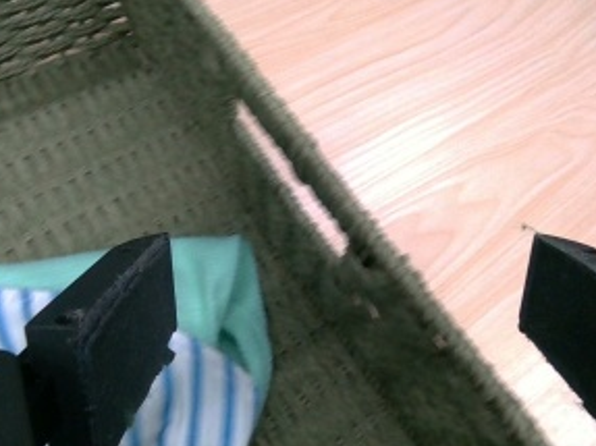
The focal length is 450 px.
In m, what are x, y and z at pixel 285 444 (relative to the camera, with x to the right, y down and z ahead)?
(-0.006, 0.106, 0.212)

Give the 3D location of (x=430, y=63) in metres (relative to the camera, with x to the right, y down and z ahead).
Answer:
(0.099, -0.119, 0.333)

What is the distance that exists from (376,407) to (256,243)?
0.352ft

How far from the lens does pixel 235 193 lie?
0.871 feet

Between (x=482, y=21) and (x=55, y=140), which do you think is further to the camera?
(x=482, y=21)

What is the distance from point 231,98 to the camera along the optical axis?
0.189 meters

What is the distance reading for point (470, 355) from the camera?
0.401 ft

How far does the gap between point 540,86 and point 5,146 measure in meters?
0.365

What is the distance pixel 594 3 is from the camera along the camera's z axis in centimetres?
38.2

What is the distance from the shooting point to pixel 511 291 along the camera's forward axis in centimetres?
26.0

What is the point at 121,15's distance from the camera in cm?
29.5

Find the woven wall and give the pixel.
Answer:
[306, 200]

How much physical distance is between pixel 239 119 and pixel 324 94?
12.6cm

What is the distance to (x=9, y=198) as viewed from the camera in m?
0.255

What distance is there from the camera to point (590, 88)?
337mm

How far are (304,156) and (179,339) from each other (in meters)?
0.097

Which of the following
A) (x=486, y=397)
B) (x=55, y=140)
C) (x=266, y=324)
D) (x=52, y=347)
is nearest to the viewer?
(x=52, y=347)

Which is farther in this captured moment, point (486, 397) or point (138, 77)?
point (138, 77)
